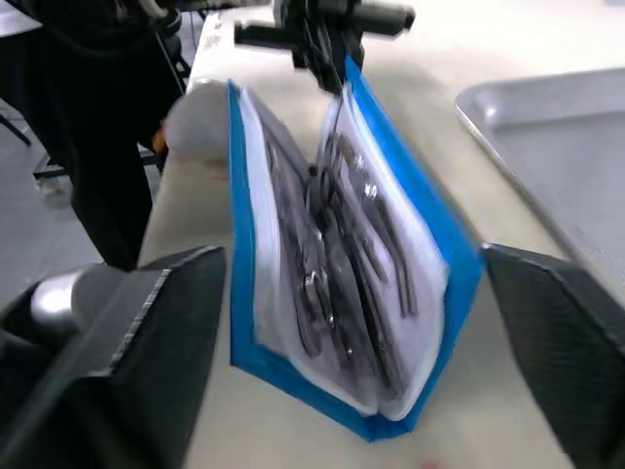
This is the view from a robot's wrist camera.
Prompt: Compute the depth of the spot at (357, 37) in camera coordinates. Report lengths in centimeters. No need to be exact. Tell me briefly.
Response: Seen from the camera, the spot at (357, 37) lies at a depth of 25 centimeters.

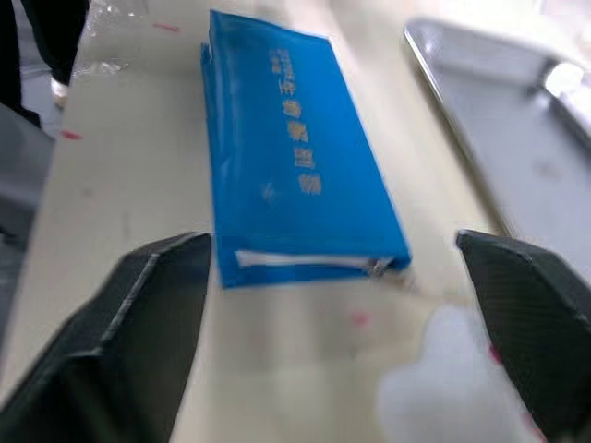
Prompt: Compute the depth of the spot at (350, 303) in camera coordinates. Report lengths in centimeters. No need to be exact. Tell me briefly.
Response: Seen from the camera, the spot at (350, 303) lies at a depth of 16 centimeters.

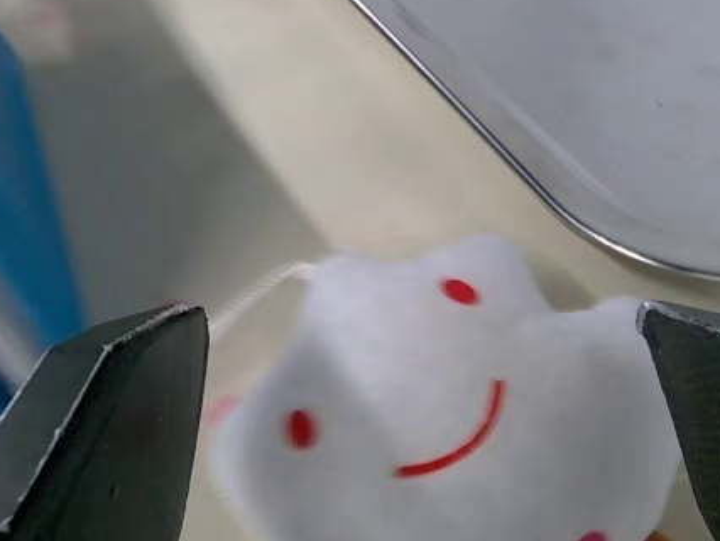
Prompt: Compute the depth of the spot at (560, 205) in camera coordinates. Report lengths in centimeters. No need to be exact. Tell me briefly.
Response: Seen from the camera, the spot at (560, 205) lies at a depth of 18 centimeters.

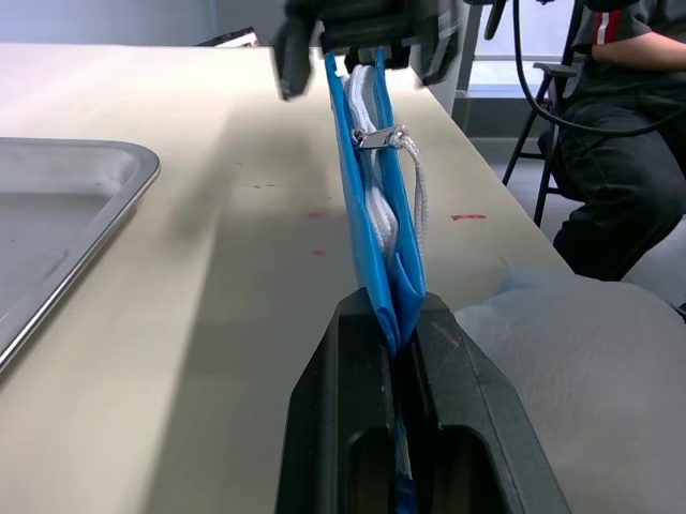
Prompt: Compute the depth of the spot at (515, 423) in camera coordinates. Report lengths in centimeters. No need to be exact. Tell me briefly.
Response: Seen from the camera, the spot at (515, 423) lies at a depth of 6 centimeters.

